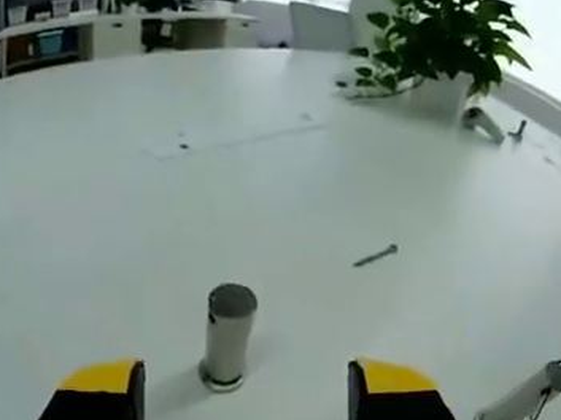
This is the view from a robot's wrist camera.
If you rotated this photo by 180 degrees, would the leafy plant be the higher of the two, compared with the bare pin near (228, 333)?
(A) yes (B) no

B

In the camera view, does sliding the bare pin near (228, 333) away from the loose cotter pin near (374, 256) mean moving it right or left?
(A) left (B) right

A

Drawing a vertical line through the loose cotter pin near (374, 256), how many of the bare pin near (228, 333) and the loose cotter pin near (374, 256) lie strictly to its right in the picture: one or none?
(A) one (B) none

B

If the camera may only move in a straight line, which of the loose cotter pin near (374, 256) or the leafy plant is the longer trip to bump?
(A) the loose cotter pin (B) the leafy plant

B

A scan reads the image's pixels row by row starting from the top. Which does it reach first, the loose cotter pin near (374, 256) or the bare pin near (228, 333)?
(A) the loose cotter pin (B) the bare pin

A

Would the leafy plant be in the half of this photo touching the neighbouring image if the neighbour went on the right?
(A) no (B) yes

B

